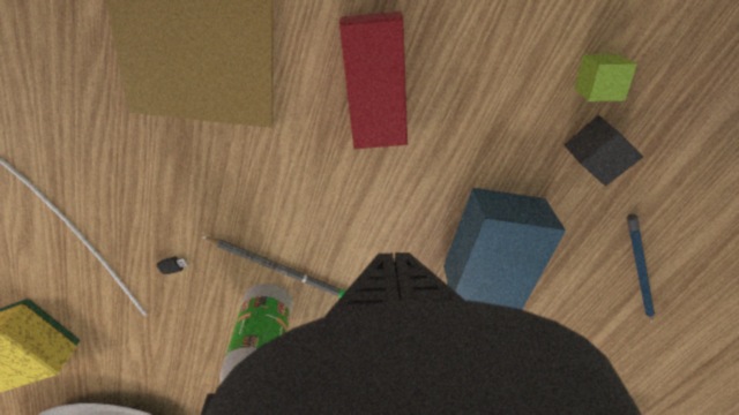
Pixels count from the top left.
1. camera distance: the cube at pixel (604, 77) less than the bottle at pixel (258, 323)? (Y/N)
Y
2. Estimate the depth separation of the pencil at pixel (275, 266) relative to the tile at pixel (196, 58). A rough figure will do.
About 10 cm
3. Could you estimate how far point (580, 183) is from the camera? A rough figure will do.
About 32 cm
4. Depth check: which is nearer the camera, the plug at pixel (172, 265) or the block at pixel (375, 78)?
The block
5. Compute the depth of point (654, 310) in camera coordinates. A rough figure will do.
About 40 cm
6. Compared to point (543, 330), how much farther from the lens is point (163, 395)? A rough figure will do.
About 41 cm
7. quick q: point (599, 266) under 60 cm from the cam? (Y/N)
Y
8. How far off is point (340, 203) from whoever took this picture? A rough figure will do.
About 33 cm
